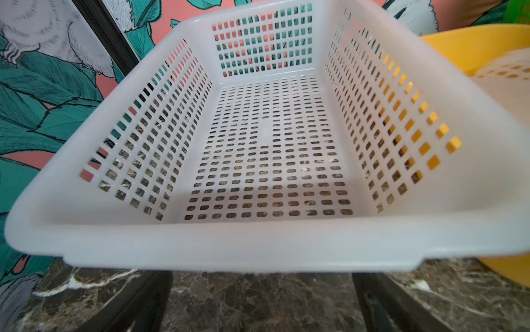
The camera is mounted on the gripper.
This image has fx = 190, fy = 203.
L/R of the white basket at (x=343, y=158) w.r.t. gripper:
right
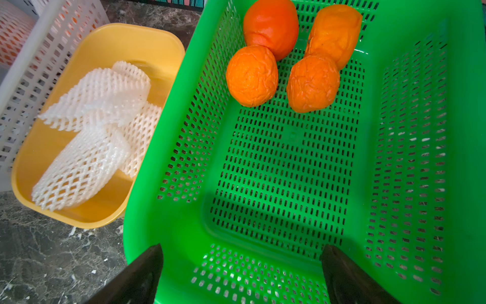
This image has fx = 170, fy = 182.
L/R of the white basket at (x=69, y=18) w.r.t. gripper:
left
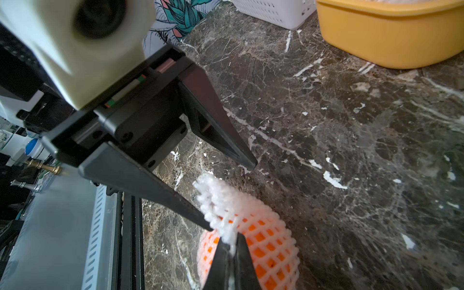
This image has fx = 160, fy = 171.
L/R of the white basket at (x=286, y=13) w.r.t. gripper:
right
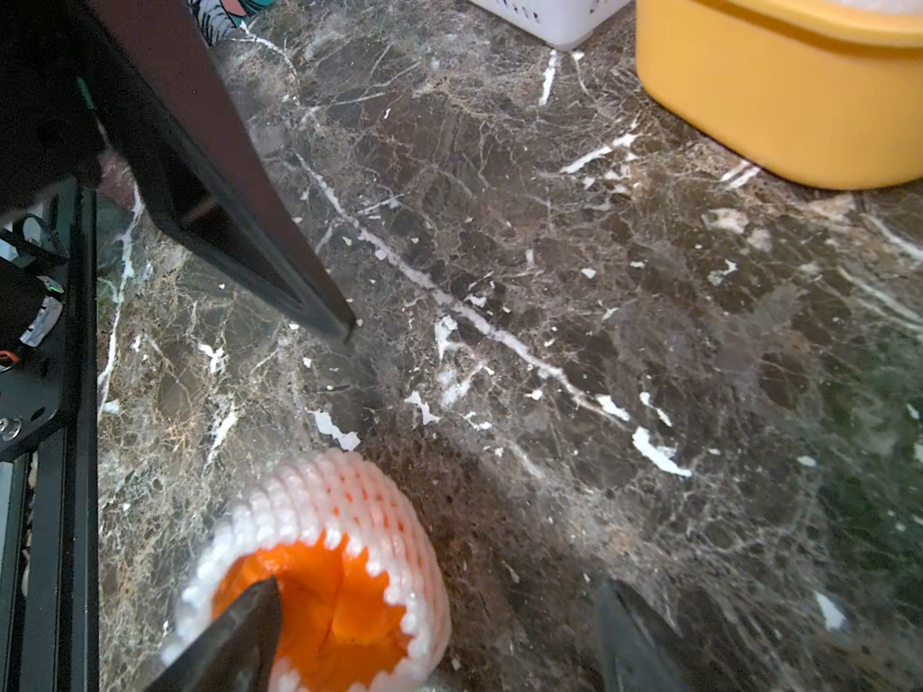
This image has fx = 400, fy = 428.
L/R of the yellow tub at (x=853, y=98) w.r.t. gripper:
right
